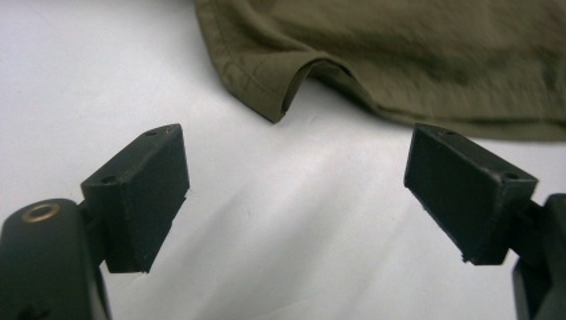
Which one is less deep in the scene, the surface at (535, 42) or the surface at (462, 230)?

The surface at (462, 230).

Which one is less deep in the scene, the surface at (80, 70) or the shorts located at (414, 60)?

The surface at (80, 70).

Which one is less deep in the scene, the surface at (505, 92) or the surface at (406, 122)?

The surface at (406, 122).

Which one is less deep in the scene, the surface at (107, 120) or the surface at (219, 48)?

The surface at (107, 120).

